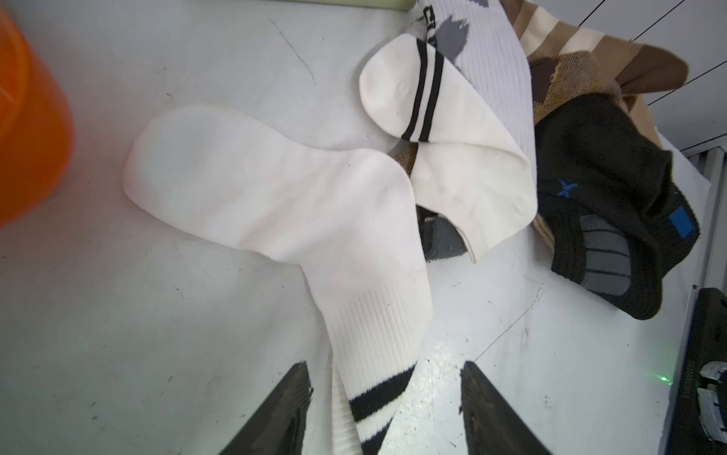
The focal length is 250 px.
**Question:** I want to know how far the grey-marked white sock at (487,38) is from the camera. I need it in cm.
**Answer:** 19.6 cm

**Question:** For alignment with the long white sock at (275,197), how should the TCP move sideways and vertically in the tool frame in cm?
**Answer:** 6.3 cm left / 3.2 cm up

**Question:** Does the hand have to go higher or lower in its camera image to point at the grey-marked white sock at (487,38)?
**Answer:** up

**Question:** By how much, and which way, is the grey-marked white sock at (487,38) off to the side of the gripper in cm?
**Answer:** 8.6 cm right

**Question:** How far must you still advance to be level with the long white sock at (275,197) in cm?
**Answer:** 8.9 cm

